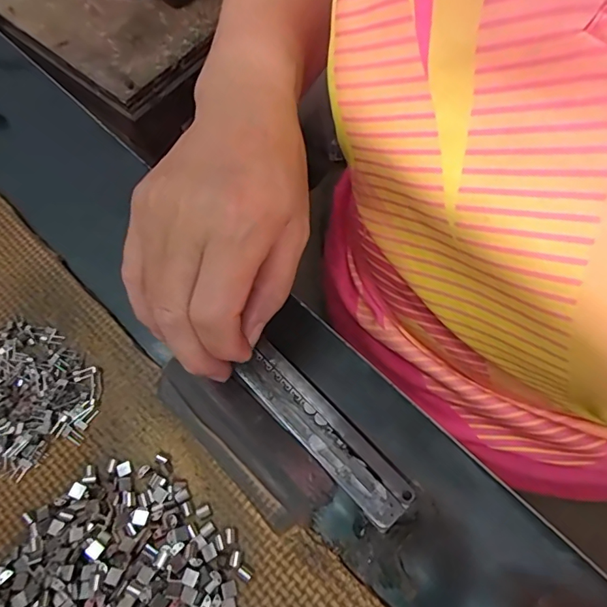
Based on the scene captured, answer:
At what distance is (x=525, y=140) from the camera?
6.34 inches

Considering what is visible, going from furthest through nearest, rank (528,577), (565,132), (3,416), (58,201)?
1. (58,201)
2. (3,416)
3. (528,577)
4. (565,132)

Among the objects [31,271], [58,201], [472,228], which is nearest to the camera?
[472,228]

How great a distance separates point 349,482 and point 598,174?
15.0 cm

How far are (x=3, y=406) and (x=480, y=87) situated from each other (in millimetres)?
275

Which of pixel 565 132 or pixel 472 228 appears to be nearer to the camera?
pixel 565 132

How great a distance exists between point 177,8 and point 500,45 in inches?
14.82

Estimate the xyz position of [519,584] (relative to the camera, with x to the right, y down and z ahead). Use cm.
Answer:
(9.4, 12.3, 20.9)

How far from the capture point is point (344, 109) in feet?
0.693

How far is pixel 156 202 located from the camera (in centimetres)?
20.5

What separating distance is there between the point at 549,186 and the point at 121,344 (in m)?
0.224

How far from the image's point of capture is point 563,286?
0.163 metres

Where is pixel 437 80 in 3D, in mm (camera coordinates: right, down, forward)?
(48, -81, 172)

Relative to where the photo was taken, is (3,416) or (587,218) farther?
(3,416)

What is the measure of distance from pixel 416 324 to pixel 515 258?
4.32 inches

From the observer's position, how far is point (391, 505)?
0.202m

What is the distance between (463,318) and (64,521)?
21.0cm

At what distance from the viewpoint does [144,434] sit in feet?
0.817

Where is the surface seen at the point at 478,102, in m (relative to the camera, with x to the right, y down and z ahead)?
(0.061, -0.070, 0.167)

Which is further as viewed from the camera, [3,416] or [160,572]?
[3,416]

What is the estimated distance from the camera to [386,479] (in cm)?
20.6

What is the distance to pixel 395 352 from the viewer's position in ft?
0.997

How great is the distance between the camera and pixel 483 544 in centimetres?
21.8
